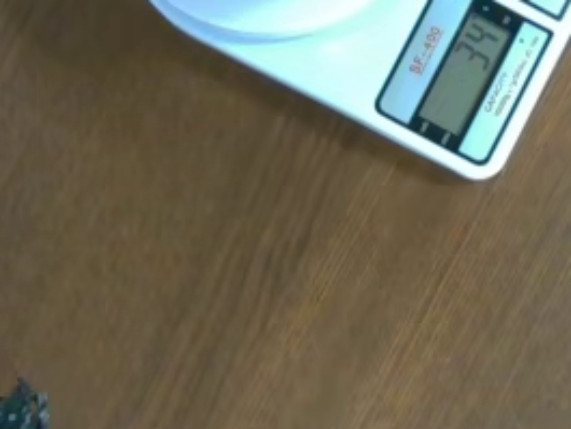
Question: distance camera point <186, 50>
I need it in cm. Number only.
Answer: 34.4

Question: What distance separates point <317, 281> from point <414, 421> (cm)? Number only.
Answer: 7.6

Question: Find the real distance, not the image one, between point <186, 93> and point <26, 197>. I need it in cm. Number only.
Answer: 9.2

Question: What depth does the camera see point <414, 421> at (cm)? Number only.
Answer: 31.1

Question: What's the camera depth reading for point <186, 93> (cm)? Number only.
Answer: 34.2

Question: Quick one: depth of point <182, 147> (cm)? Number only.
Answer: 34.1

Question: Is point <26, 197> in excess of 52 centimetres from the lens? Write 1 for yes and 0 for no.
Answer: 0

